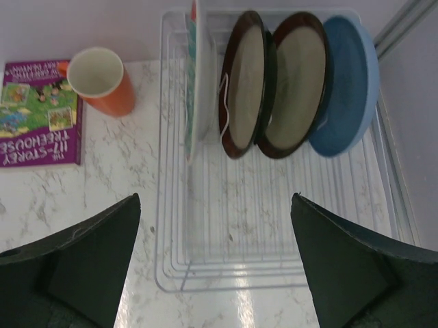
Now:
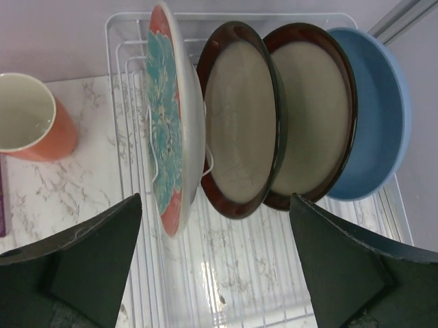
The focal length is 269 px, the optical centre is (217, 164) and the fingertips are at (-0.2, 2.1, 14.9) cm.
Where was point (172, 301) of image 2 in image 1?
[190, 232]
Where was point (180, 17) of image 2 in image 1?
[213, 12]
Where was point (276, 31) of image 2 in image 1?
[287, 19]
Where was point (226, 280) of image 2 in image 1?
[235, 222]
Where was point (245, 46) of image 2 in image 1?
[256, 30]
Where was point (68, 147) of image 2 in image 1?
[128, 107]
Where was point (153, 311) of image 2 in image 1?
[174, 237]
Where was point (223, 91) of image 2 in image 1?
[240, 68]
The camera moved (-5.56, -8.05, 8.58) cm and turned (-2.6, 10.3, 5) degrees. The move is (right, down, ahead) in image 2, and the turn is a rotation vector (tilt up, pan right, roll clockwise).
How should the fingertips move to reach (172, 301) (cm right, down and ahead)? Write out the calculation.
Same point in image 1: (190, 232)
Lens distortion: small
Without the rotation = (190, 232) rotated by (2.6, -10.3, -5) degrees = (146, 225)
Shift in y = 225 − 301 = -76 px
Pixels from centre = 225 − 164 = 61 px
Depth = (focal length × move down − pixels from centre × move ahead) / shift = (269 × (-8.05) − 61 × 8.58) / (-76) = (-2165.45 − 523.38) / (-76) = -2688.83 / (-76) = 35.4 cm
Right of the camera ≈ -6.0 cm
Down from the camera ≈ 18.3 cm
Offset = (right, down, depth) − fingertips = (-6.0, 18.3, 35.4) − (-0.2, 2.1, 14.9) = (-5.8, 16.2, 20.5) cm
Between the fingers? no
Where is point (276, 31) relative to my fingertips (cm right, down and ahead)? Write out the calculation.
Same point in image 1: (287, 19)
Lens distortion: small
Without the rotation = (287, 19) rotated by (2.6, -10.3, -5) degrees = (225, 3)
Shift in x = 225 − 276 = -51 px
Pixels from centre = 225 − 217 = 8 px
Depth = (focal length × move right − pixels from centre × move ahead) / shift = (269 × (-5.56) − 8 × 8.58) / (-51) = (-1495.64 − 68.64) / (-51) = -1564.28 / (-51) = 30.7 cm
Right of the camera ≈ 6.8 cm
Down from the camera ≈ -15.4 cm
Offset = (right, down, depth) − fingertips = (6.8, -15.4, 30.7) − (-0.2, 2.1, 14.9) = (7.0, -17.5, 15.8) cm
Between the fingers? no
